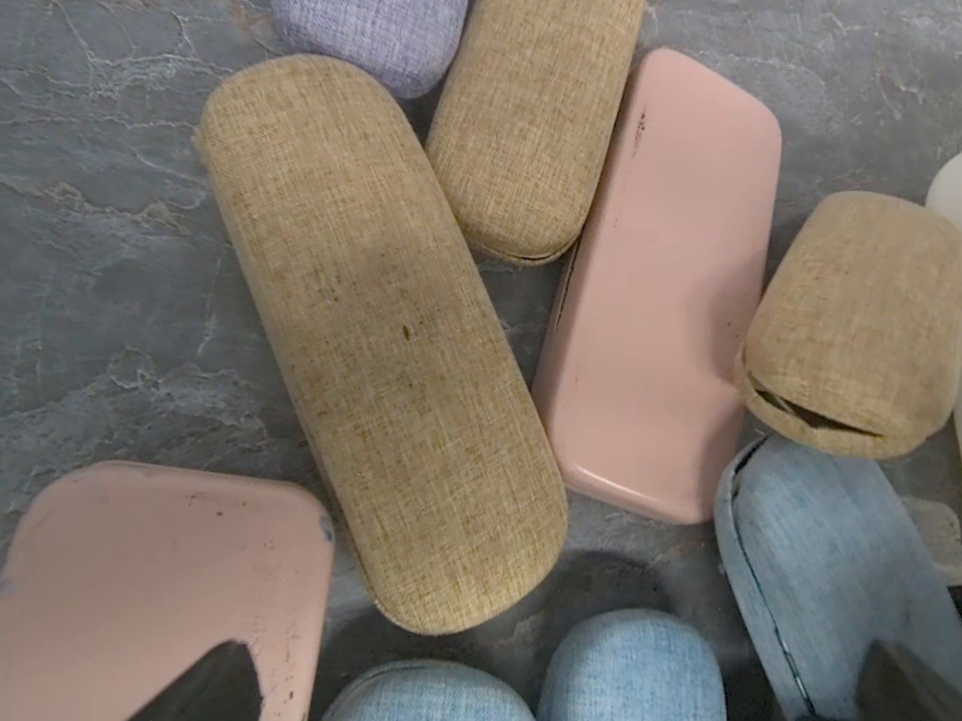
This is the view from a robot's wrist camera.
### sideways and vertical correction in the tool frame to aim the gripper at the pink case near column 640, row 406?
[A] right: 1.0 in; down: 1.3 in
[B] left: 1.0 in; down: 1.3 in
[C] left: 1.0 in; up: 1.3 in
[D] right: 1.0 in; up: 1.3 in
A

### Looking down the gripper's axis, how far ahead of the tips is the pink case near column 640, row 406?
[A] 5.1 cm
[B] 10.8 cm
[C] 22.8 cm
B

